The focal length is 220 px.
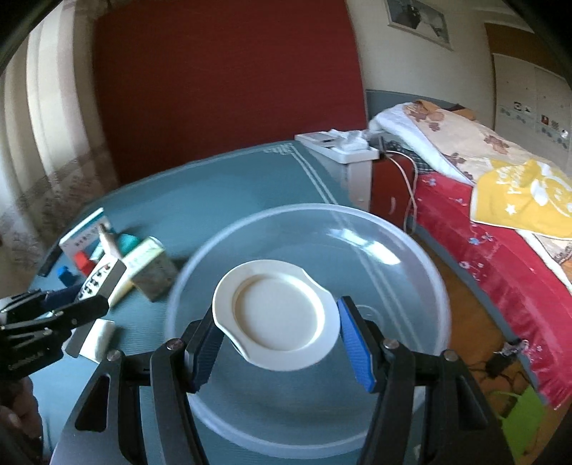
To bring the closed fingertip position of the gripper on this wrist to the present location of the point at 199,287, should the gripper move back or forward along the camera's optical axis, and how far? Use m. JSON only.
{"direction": "forward", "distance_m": 0.059}

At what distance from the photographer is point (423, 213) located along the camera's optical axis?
1072 millimetres

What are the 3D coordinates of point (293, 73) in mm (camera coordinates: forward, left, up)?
(1039, -71, 1041)

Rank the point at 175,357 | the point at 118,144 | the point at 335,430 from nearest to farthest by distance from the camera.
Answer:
1. the point at 175,357
2. the point at 335,430
3. the point at 118,144

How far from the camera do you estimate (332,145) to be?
2.954ft

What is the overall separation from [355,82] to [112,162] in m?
1.679

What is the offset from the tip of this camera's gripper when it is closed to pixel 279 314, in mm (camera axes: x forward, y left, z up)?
(-32, 2, 4)

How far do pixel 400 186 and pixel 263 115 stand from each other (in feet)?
2.850

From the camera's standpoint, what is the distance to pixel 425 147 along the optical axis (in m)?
1.002

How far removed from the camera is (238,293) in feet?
0.330

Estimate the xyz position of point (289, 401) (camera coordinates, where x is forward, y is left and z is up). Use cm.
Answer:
(12.7, -0.5, -11.1)

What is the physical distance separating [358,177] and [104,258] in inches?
36.10

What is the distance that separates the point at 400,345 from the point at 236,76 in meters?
1.375

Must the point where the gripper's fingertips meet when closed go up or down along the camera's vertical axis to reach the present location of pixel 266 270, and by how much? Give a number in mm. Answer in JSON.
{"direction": "up", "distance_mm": 24}

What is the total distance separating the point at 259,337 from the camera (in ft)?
0.290

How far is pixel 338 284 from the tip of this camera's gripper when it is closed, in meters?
0.086

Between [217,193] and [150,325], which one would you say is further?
[217,193]

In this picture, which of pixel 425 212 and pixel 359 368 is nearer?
pixel 359 368

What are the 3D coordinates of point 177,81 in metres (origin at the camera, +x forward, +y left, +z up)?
(0.874, 0.583, 0.915)

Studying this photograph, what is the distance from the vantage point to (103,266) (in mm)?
151

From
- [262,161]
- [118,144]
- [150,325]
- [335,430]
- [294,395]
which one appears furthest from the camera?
[118,144]

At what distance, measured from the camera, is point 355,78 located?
1.141 m

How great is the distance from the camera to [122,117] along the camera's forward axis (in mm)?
867

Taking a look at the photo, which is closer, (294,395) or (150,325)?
(294,395)

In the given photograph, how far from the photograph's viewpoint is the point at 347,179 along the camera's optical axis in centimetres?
86.3

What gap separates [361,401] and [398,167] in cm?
104.8

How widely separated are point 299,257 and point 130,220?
14.05 inches
